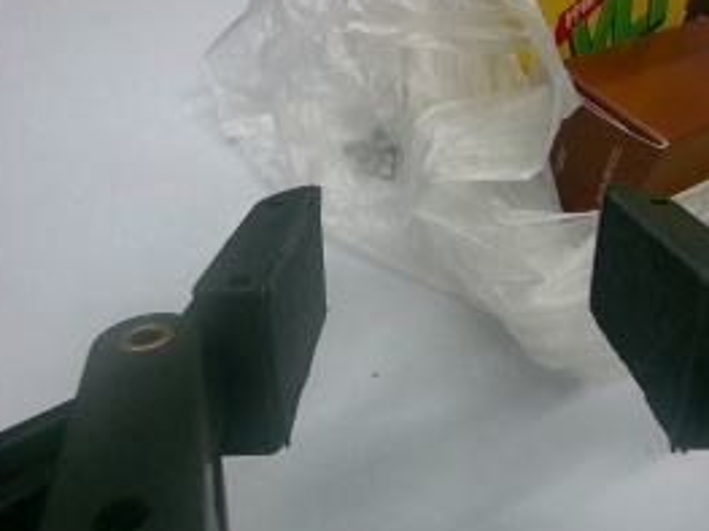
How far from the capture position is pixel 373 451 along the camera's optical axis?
0.511 feet

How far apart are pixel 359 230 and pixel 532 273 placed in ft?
0.260

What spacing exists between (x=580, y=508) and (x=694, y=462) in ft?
0.116

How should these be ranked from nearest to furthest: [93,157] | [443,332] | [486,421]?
[486,421] → [443,332] → [93,157]

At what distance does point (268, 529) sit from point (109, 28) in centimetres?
27.4

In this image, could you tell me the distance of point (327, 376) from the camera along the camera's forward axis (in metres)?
0.172

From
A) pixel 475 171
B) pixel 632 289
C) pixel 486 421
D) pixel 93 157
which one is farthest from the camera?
pixel 93 157

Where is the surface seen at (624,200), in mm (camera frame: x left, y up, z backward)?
(-44, 11, -91)

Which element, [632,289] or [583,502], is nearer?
[632,289]

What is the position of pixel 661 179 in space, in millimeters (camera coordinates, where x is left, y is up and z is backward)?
(-89, 25, -160)

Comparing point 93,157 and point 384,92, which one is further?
point 93,157

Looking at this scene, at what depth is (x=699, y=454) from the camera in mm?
149

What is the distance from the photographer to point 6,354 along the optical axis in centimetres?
18.2

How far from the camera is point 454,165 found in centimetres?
13.7

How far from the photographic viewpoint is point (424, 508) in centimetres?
14.5

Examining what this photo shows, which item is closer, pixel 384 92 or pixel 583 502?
pixel 583 502

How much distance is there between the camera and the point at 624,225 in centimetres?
8.9

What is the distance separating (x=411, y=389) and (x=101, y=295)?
0.103 meters

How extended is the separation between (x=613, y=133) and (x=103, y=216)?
17.5cm

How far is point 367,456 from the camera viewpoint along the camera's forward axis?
0.155 meters

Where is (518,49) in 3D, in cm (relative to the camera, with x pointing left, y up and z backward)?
(-4.4, 5.7, -15.0)

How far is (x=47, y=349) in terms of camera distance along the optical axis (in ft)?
0.598
